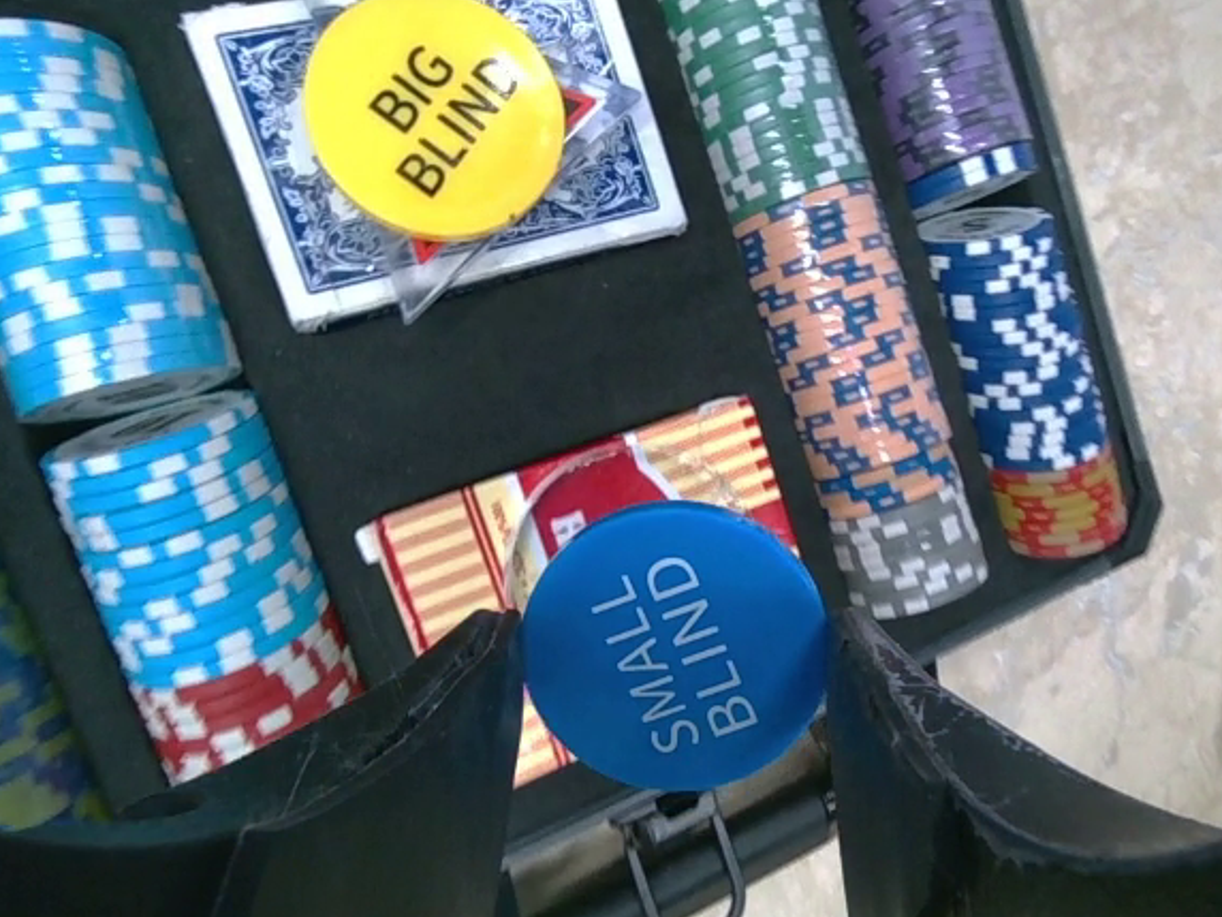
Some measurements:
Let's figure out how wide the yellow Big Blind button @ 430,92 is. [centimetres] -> Approx. 5.0cm
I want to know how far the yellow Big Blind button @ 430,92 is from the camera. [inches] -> Approx. 7.1in
